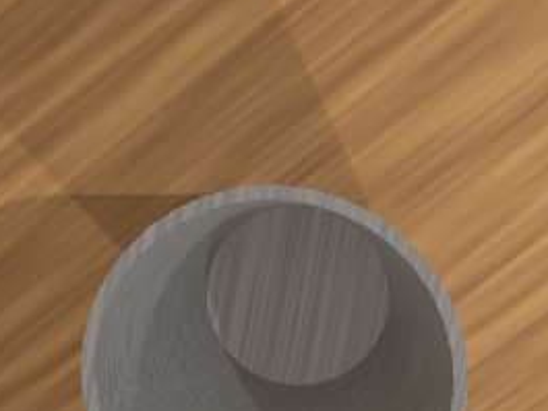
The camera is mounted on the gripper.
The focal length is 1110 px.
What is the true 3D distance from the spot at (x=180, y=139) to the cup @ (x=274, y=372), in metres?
About 0.071 metres, straight-line.
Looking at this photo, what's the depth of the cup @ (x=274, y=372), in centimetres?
Depth: 31.4 centimetres.
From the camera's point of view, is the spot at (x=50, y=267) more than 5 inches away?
Yes.
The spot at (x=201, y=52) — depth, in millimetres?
307 millimetres.
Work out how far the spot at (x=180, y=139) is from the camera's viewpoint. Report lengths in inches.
It's roughly 12.3 inches from the lens.
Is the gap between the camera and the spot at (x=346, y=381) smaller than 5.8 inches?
No.
